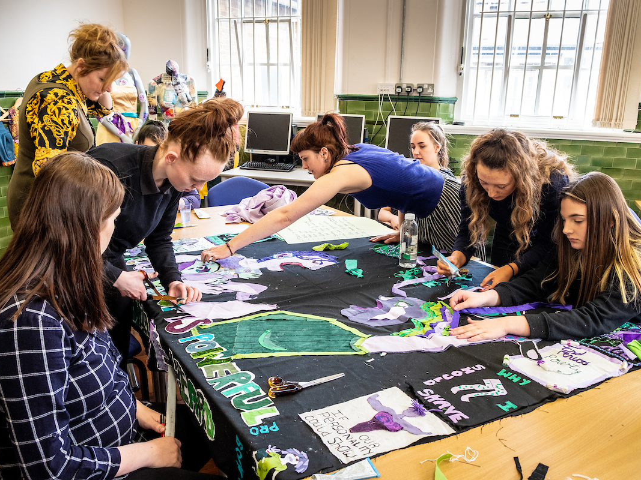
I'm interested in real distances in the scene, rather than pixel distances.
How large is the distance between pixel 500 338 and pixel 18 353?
44.3 inches

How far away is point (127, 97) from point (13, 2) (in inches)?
40.7

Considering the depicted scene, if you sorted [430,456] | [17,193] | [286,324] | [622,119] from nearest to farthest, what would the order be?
[430,456], [286,324], [17,193], [622,119]

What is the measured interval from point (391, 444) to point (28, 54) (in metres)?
4.33

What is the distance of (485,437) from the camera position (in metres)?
0.94

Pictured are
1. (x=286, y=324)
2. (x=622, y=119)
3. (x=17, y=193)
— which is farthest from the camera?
(x=622, y=119)

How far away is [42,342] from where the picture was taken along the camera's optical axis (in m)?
0.88

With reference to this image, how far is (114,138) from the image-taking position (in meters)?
4.24

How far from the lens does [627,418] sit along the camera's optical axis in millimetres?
1003

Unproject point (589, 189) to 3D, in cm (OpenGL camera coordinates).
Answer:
(80, 15, -141)

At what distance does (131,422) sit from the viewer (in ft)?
3.65

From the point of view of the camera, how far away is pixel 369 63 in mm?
4531

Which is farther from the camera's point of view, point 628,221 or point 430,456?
point 628,221

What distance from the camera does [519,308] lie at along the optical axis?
1.49 metres

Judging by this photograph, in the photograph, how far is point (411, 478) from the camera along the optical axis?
84 cm

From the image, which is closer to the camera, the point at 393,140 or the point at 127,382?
the point at 127,382

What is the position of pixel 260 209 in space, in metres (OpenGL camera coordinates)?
(-0.33, 0.17, -2.66)

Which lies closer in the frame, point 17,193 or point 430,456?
point 430,456

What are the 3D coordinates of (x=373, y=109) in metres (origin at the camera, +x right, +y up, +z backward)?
(0.51, 1.25, -4.59)

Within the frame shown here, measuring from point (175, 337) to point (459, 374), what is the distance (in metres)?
0.76

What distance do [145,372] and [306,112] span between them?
3.58 m

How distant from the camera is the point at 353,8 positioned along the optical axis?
445 centimetres

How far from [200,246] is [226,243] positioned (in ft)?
0.68
